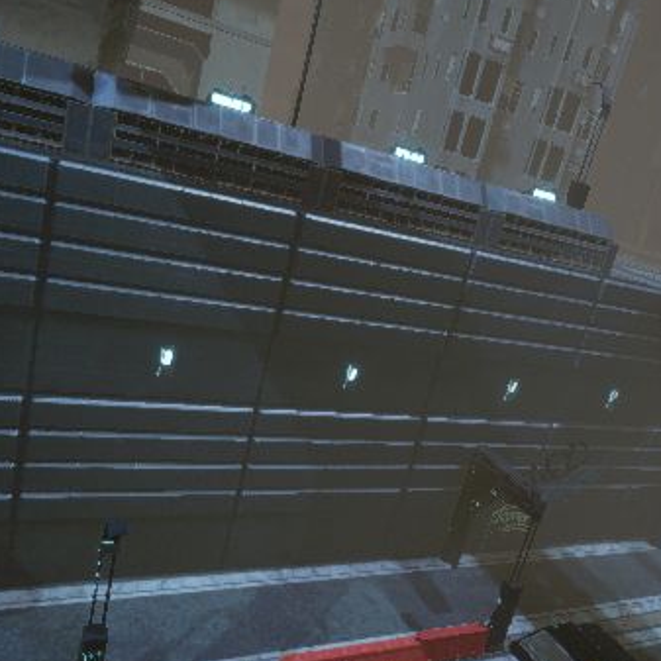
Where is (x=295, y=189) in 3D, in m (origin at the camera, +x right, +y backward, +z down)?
(-0.88, -17.81, -3.91)

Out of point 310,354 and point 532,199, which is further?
point 532,199

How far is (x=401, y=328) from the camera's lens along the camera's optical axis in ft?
65.6

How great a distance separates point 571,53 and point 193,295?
93.8 feet

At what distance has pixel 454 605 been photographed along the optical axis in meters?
21.5

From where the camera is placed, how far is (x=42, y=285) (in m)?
16.5

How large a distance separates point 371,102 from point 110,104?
29664 millimetres

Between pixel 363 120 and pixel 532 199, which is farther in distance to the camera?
pixel 363 120

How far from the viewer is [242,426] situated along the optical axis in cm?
1919

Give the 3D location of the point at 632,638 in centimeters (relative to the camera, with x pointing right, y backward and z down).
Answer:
(1109, -2160, 1128)

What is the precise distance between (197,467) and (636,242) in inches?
1884

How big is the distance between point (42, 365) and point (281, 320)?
6.24 meters

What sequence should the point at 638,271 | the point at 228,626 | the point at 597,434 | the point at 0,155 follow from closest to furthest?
the point at 0,155, the point at 228,626, the point at 597,434, the point at 638,271

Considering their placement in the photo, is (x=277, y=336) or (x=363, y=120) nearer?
(x=277, y=336)

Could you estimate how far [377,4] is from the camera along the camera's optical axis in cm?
4272

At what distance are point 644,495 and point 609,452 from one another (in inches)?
161

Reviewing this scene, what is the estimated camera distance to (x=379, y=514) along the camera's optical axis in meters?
22.6

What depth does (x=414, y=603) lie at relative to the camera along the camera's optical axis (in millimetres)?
21198

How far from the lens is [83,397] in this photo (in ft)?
57.5

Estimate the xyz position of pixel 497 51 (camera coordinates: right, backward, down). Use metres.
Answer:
(9.06, -33.12, -14.84)

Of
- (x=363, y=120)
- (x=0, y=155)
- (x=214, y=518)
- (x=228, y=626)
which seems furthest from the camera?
(x=363, y=120)

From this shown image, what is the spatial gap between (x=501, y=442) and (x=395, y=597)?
690 cm

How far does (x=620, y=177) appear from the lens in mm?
51777
